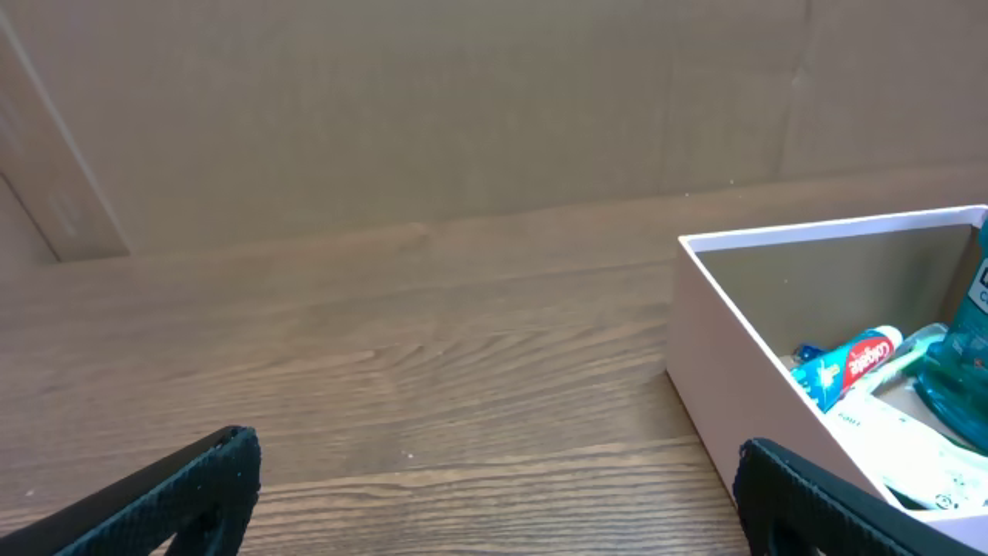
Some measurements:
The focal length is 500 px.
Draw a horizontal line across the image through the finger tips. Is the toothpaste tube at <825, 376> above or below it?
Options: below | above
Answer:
above
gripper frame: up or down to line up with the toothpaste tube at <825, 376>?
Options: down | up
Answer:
down
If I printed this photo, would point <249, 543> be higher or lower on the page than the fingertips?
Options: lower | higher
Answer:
lower
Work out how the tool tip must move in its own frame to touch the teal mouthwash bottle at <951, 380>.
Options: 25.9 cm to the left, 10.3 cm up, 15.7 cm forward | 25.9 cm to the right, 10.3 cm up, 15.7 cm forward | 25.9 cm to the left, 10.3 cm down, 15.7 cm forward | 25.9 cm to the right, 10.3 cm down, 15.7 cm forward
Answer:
25.9 cm to the right, 10.3 cm down, 15.7 cm forward
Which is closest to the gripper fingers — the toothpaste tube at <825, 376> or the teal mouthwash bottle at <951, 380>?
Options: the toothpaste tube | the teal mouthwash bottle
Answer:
the toothpaste tube
